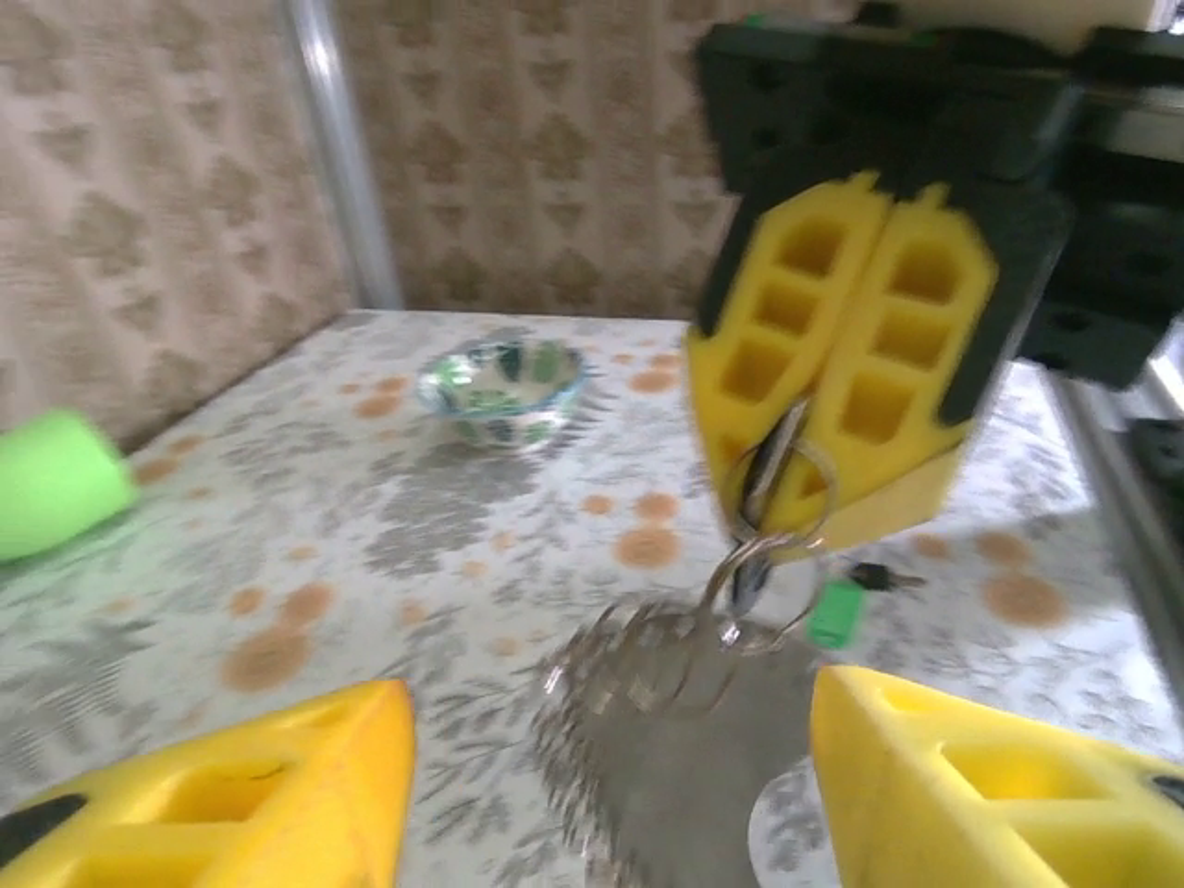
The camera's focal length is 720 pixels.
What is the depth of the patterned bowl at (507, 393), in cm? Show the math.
Real span ≈ 11.6 cm
Edge pixels: (419, 395), (576, 395)
Apparent span = 576 − 419 = 157 px
Distance = focal length × real span ÷ apparent span = 720 × 11.6 ÷ 157 = 53.2 cm
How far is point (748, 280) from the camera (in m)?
0.130
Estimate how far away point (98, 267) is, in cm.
57.1
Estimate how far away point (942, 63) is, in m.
0.127
